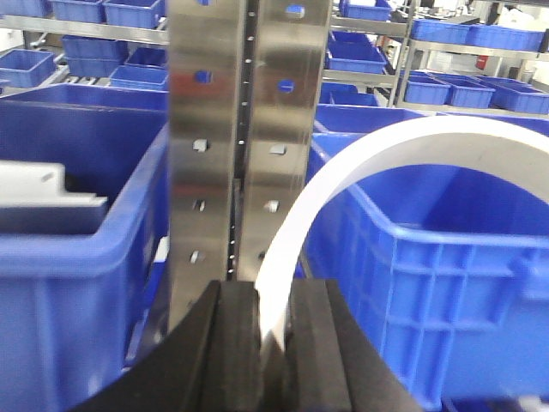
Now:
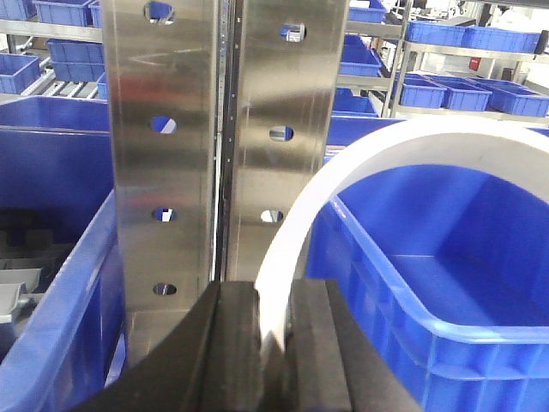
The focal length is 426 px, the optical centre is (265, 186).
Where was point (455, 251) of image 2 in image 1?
[441, 220]
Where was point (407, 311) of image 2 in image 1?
[379, 223]
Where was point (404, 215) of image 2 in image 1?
[395, 186]
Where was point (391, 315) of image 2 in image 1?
[369, 232]
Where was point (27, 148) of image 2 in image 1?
[67, 122]
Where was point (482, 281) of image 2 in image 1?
hidden
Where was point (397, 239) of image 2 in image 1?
[389, 207]
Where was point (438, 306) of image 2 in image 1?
hidden
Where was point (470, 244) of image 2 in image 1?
[455, 213]
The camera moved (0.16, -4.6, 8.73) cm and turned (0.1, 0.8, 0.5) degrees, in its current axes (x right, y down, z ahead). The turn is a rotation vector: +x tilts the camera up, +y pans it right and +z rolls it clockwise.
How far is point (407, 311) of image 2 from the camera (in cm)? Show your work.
Same point in image 1: (379, 223)
Lens distortion: small
Corrected for the turn = (379, 223) rotated by (-0.1, -0.8, -0.5) degrees = (373, 223)
Shift in y = 223 - 311 = -88 px
Pixels from centre = 223 - 186 = 37 px
Depth = (focal length * move down - pixels from centre * move ahead) / shift = (426 * (-4.6) - 37 * 8.73) / (-88) = (-1959.6 - 323.01) / (-88) = -2282.61 / (-88) = 25.9 cm
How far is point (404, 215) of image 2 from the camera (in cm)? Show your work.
Same point in image 1: (395, 186)
Lens distortion: small
Corrected for the turn = (395, 186) rotated by (-0.1, -0.8, -0.5) degrees = (389, 186)
Shift in y = 186 - 215 = -29 px
Pixels from centre = 186 - 186 = 0 px
Depth = (focal length * move down - pixels from centre * move ahead) / shift = (426 * (-4.6) - 0 * 8.73) / (-29) = (-1959.6 - 0) / (-29) = -1959.6 / (-29) = 67.6 cm
